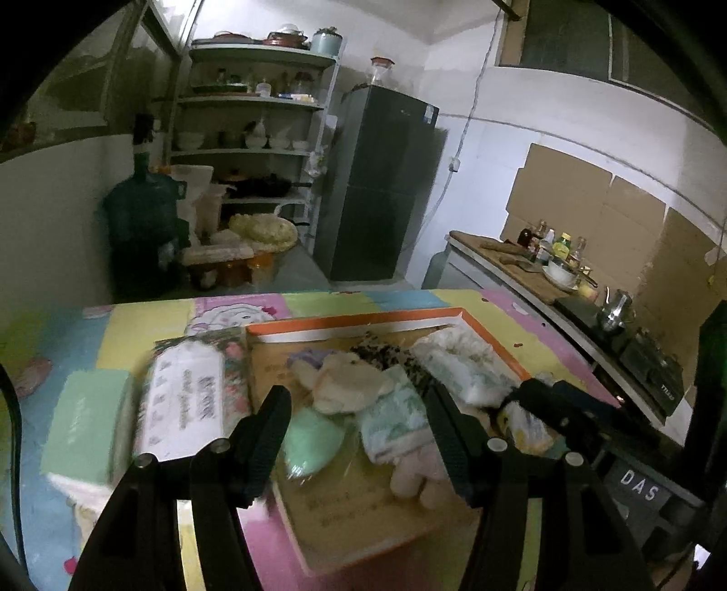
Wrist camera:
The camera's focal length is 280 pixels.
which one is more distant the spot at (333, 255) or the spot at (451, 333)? the spot at (333, 255)
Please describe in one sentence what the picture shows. The picture shows a kitchen viewed from behind a black gripper, with an open box of assorted soft items and bags on a table with a colourful covering, and shelves, a refrigerator and a counter in the background.
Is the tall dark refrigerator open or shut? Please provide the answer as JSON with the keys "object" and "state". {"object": "refrigerator", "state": "shut"}
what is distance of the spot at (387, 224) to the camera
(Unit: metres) approx. 2.05 m
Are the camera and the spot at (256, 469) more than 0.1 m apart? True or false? false
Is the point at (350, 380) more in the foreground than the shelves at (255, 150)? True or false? true
